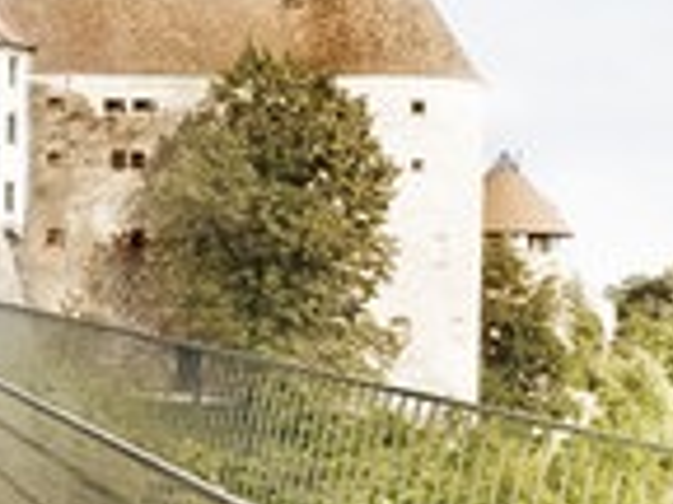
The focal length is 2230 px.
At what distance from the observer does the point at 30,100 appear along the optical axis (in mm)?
72267

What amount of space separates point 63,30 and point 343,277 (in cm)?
1520

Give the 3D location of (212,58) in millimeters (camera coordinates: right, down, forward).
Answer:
(-4200, -6512, 74849)

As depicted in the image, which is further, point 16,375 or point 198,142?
point 198,142

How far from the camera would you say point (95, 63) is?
7454 cm

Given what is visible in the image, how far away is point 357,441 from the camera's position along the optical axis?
23.7ft

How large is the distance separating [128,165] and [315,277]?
29.9 ft

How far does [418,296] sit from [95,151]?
11.4m

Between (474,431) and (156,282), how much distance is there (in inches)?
2476

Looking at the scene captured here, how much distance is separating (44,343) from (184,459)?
7.92 feet

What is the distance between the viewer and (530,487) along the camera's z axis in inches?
232

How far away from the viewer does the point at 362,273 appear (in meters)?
67.3

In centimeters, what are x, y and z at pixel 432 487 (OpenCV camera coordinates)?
(28, 71, 672)

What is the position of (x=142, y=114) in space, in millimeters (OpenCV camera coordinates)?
(-6397, -4521, 72919)

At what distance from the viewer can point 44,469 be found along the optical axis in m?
9.90

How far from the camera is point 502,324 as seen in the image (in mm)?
76390

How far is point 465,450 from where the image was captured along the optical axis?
6.36 meters

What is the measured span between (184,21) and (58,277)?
38.3 ft

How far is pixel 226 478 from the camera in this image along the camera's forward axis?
8.67 m
